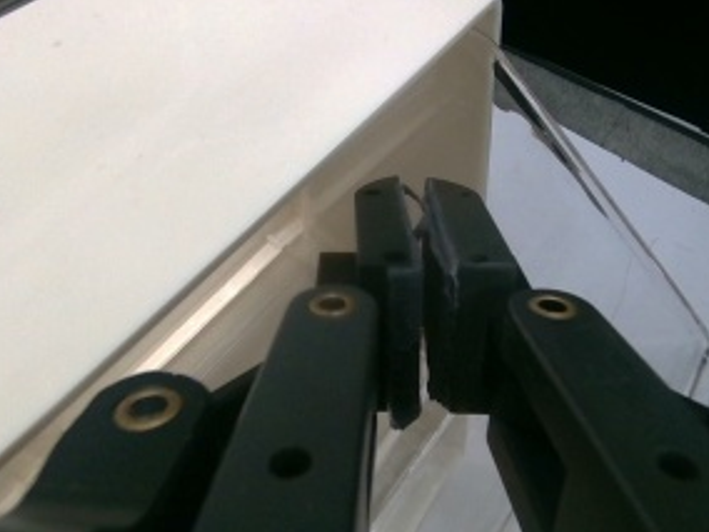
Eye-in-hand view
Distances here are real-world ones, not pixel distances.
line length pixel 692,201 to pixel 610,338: 0.423 m
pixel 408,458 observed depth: 0.303 m
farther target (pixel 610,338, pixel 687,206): Pixel 687,206
